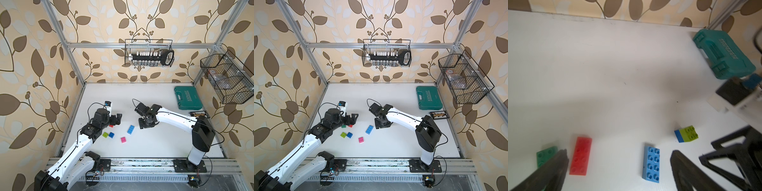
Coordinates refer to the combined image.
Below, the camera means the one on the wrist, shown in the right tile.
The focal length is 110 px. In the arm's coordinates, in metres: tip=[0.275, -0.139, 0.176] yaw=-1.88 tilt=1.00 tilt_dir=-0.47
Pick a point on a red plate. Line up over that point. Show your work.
Red plate: pixel (581, 155)
Spot straight below the gripper: (601, 157)
Error right in the picture ≈ -0.042 m
Error up in the picture ≈ 0.002 m
Picture right, in the arm's axes = (cos(yaw), sin(yaw)) = (cos(-1.88), sin(-1.88)) = (-0.304, -0.953)
Picture up, in the arm's axes = (-sin(yaw), cos(yaw)) = (0.953, -0.304)
Move = error right * picture right + error up * picture up = -0.042 * (-0.304, -0.953) + 0.002 * (0.953, -0.304) = (0.015, 0.039) m
Target = tip + move = (0.275, -0.139) + (0.015, 0.039) = (0.290, -0.100) m
Distance to move = sqrt(0.015^2 + 0.039^2) = 0.042 m
Lined up before moving (within 0.02 m)? 0.042 >= 0.02, so no
